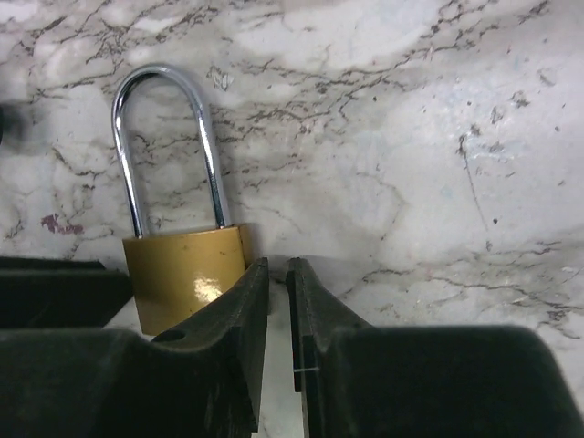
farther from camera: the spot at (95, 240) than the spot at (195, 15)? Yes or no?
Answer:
yes
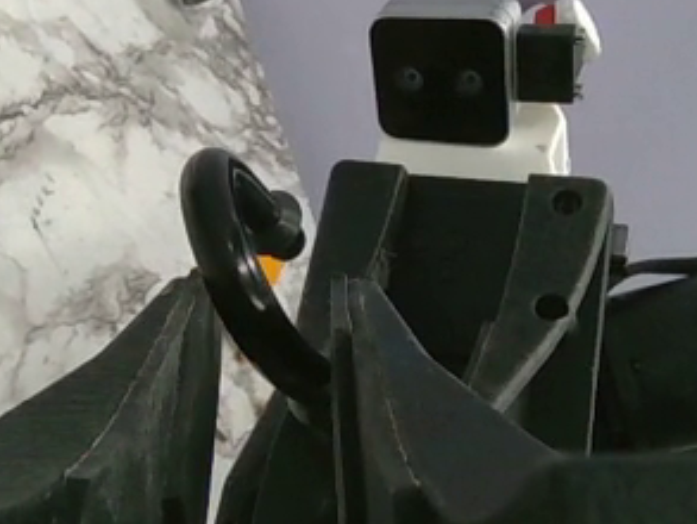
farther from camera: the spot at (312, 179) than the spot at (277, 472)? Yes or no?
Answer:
yes
